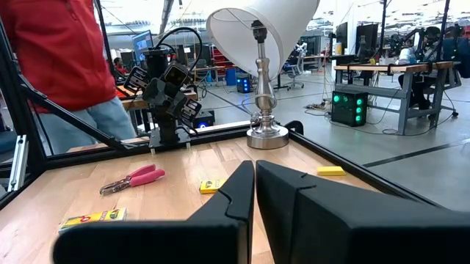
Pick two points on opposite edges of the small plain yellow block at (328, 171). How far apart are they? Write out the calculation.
Actual span ≈ 5.4 cm
Edges: (317, 171), (344, 171)
Span in pixels = 344 − 317 = 27 px
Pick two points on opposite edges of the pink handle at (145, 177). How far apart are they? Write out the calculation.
Actual span ≈ 7.6 cm
Edges: (130, 183), (164, 172)
Span in pixels = √((164 − 130)² + (183 − 172)²) = 36 px
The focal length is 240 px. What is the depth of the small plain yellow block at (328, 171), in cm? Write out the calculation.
Depth = focal length × actual span / span in pixels = 240 × 5.4 / 27 = 48.0 cm
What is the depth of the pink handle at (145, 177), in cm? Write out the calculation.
Depth = focal length × actual span / span in pixels = 240 × 7.6 / 36 = 50.7 cm
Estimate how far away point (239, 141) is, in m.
0.749
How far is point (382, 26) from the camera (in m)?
3.280
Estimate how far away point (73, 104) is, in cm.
88.2
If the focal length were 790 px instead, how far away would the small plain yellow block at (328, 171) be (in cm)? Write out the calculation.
Depth = focal length × actual span / span in pixels = 790 × 5.4 / 27 = 158.0 cm
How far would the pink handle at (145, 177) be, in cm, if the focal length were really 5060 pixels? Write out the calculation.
Depth = focal length × actual span / span in pixels = 5060 × 7.6 / 36 = 1068.2 cm
